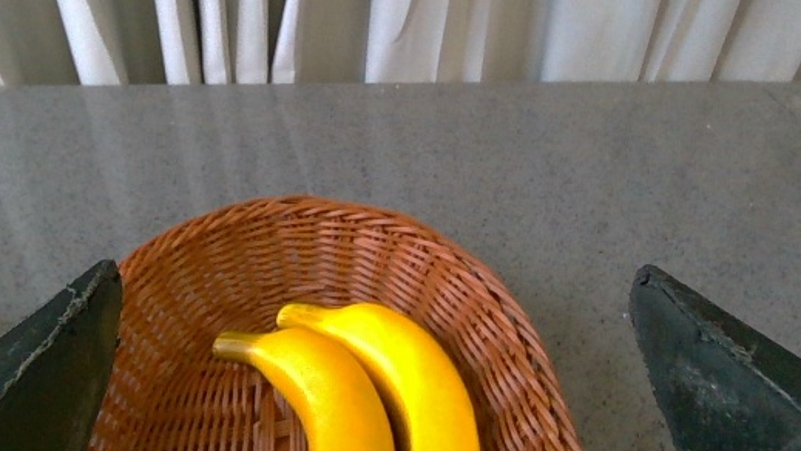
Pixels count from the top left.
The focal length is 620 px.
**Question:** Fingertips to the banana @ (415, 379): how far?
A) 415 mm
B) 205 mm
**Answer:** B)

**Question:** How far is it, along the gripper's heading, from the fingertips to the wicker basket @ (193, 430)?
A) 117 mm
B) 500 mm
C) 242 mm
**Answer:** A)

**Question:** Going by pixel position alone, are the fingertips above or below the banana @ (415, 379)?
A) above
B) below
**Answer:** A)

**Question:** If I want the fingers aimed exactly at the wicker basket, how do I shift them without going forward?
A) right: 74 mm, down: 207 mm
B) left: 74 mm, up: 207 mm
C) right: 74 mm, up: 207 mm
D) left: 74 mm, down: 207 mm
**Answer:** D)

